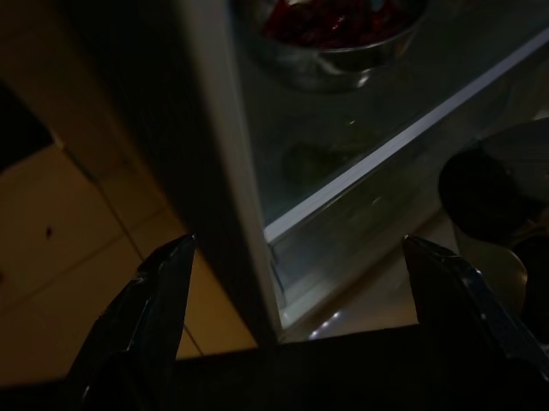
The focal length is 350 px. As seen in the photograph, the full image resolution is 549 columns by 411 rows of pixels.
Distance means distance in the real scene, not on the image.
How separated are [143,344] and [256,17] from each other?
33.5cm

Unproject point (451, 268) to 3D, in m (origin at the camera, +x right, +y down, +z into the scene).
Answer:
(0.042, 0.016, 0.084)

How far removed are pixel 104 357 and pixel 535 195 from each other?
324mm

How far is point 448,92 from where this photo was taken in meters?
0.359

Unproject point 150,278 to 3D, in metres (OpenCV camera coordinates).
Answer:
(-0.030, 0.018, 0.083)

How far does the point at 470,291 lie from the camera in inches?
3.03

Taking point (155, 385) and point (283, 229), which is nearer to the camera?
point (155, 385)

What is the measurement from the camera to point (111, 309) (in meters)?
0.075

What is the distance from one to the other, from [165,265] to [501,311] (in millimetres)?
76

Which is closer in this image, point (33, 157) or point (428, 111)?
point (428, 111)

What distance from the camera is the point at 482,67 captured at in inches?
15.05

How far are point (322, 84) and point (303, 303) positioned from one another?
0.359 metres

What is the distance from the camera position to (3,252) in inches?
30.16

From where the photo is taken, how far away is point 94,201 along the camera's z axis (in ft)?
2.520

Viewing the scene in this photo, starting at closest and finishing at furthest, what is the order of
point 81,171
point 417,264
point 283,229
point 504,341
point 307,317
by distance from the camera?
point 504,341 < point 417,264 < point 283,229 < point 307,317 < point 81,171

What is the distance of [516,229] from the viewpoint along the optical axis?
1.011ft

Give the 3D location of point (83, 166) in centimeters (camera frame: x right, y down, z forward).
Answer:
(-42.2, -8.0, 76.0)

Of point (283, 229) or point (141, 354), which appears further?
point (283, 229)

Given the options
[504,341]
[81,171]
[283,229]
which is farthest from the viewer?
[81,171]

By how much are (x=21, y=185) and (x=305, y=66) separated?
776mm

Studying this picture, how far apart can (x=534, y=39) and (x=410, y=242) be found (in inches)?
17.13

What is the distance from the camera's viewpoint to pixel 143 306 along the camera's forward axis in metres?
0.075

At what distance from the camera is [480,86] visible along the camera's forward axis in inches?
14.06
